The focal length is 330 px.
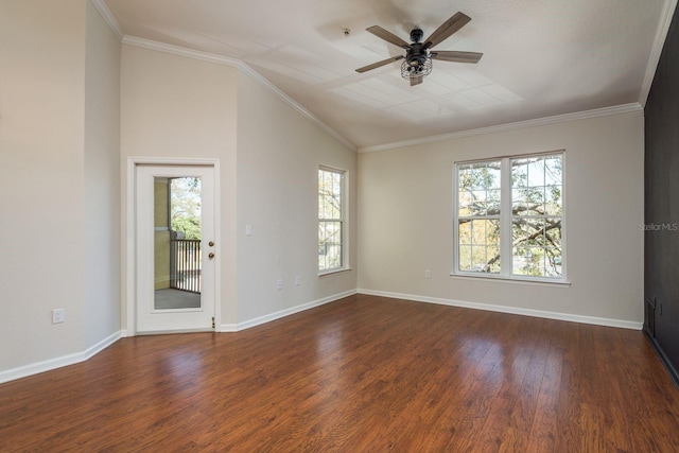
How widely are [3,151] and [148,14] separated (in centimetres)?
172

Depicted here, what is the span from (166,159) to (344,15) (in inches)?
93.3

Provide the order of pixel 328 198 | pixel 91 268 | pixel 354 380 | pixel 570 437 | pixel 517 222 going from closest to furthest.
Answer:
pixel 570 437 → pixel 354 380 → pixel 91 268 → pixel 517 222 → pixel 328 198

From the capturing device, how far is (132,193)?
362cm

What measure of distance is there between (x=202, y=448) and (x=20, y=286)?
2131mm

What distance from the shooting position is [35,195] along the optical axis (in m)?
2.73

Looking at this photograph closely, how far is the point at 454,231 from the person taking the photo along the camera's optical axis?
5215 mm

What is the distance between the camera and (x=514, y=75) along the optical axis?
11.4ft

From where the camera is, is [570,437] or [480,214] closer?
[570,437]

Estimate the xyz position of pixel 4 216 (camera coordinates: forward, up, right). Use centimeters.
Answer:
(259, 7, -262)

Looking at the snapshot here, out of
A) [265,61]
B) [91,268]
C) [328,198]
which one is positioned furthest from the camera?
[328,198]

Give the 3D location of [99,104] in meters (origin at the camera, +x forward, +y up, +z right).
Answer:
(3.19, 1.18, -2.32)

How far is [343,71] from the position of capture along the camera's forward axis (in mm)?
3658

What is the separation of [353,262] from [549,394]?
12.9ft

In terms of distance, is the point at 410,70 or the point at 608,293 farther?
the point at 608,293

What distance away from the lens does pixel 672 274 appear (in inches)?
106

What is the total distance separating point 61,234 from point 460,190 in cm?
498

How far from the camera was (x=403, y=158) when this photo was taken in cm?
566

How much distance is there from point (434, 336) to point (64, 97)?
4253 millimetres

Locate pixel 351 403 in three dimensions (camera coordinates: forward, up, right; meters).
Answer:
(2.28, -1.22, 0.08)

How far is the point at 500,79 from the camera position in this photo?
3.54m

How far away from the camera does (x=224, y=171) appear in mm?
3787

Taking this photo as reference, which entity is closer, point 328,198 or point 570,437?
point 570,437
